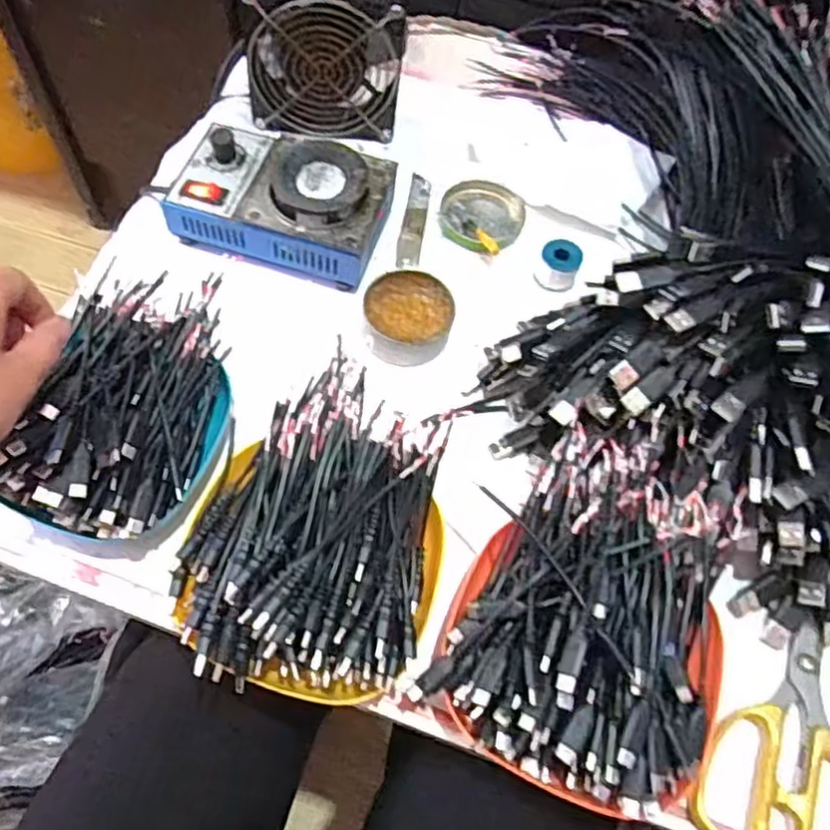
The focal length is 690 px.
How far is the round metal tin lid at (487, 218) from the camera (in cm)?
54.4
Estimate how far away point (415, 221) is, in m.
0.540
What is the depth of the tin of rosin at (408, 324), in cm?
48.7
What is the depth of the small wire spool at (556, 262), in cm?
50.7
